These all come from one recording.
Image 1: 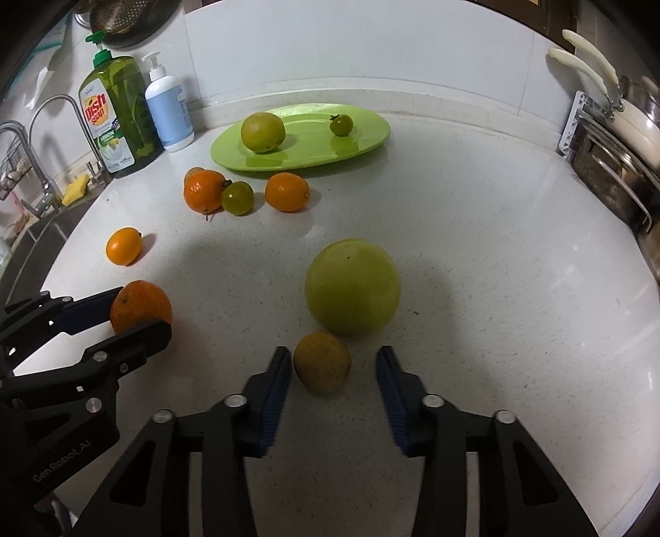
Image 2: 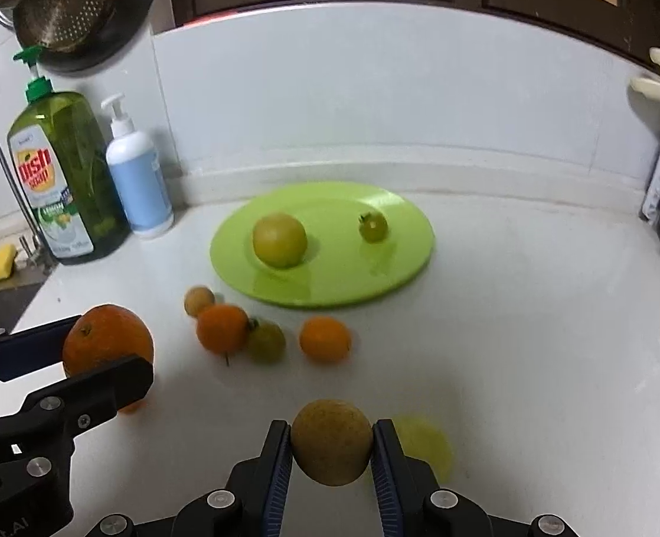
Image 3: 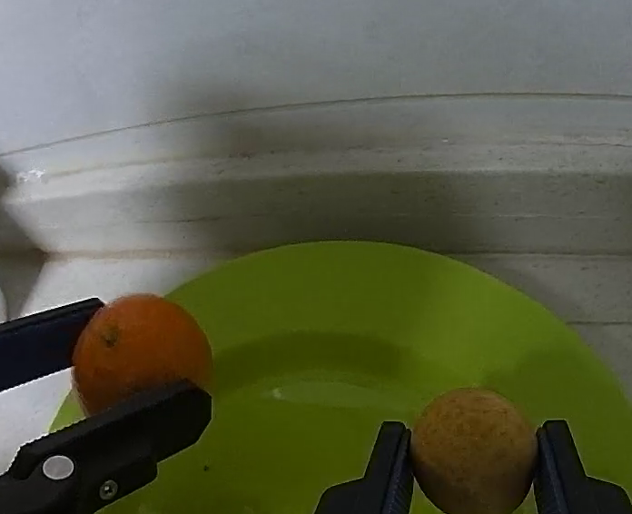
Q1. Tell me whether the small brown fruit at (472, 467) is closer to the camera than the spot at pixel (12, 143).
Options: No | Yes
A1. Yes

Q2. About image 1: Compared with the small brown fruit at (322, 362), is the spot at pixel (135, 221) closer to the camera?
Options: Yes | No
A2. No

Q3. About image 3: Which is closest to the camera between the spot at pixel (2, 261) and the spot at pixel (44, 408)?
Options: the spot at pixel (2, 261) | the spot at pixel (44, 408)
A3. the spot at pixel (44, 408)

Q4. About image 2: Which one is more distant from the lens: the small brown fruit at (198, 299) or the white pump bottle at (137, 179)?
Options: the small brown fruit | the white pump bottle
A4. the white pump bottle

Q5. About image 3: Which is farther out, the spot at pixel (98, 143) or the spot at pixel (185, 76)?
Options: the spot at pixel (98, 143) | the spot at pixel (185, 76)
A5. the spot at pixel (98, 143)

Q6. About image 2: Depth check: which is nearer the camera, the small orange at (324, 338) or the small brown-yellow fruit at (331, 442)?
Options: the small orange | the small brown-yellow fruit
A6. the small brown-yellow fruit

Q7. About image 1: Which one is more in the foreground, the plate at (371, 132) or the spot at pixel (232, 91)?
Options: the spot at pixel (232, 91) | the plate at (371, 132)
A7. the plate at (371, 132)

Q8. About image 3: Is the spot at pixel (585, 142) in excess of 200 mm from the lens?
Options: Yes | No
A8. No

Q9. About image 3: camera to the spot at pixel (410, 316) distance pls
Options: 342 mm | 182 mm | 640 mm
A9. 182 mm

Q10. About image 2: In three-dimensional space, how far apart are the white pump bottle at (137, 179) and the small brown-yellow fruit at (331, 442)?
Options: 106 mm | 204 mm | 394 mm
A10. 394 mm

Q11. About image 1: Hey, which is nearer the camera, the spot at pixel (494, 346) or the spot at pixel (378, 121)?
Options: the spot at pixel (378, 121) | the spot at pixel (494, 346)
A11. the spot at pixel (494, 346)

